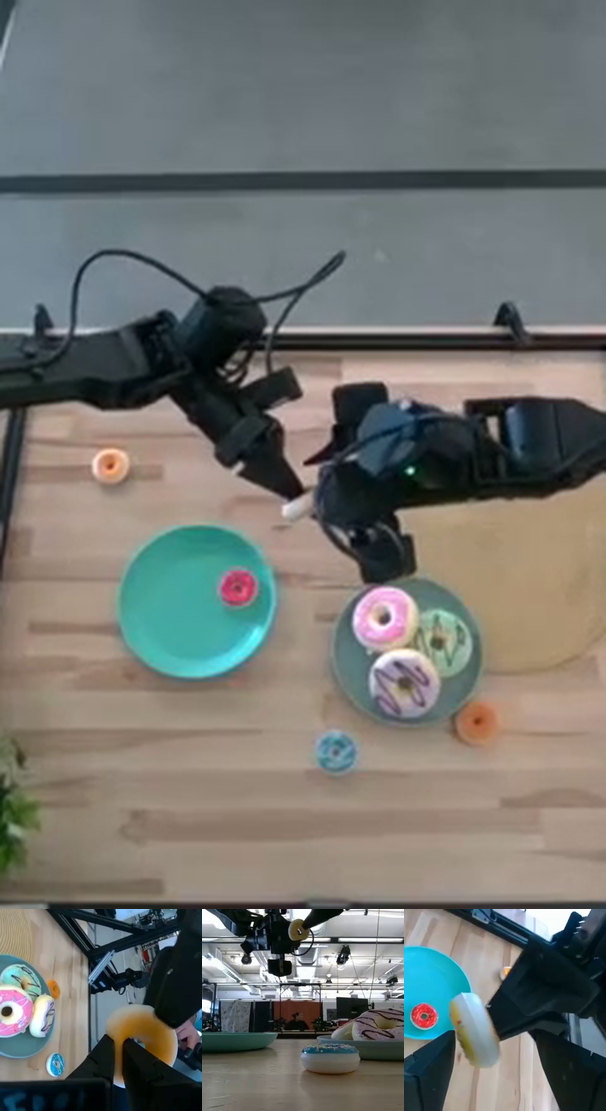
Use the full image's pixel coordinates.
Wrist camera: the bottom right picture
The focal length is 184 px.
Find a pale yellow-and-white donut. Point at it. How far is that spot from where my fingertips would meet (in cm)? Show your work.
Where the fingertips would meet: at (501, 1040), depth ≈ 10.9 cm
Pale yellow-and-white donut: at (473, 1029), depth ≈ 9.3 cm
Forward = object depth − fingertip depth = 9.3 − 10.9 = -1.6 cm
Right of the fingertips ≈ -1.5 cm
Down from the fingertips ≈ -0.8 cm
Distance = √(forward² + right² + down²) = √((-1.6)² + (-1.5)² + (-0.8)²) = 2.3 cm
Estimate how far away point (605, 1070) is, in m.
0.06
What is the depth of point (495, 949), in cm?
51.8
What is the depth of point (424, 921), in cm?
44.5
